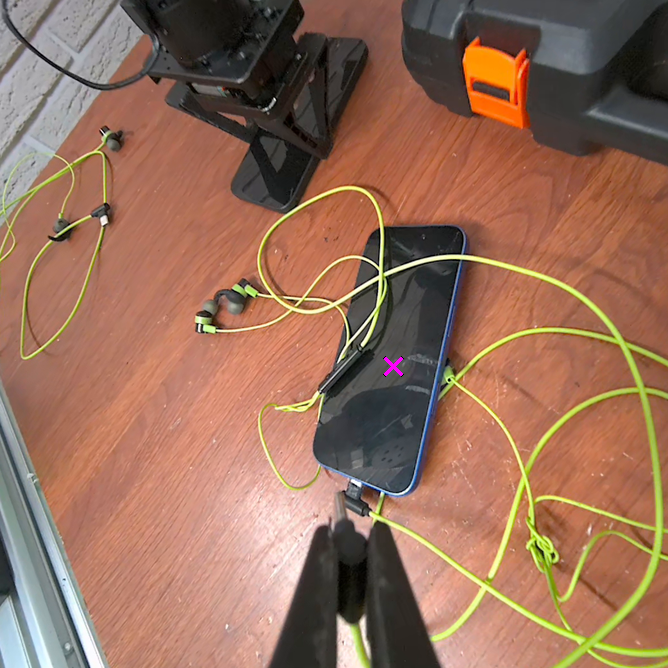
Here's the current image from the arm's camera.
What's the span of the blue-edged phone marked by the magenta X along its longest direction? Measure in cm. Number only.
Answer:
14.4
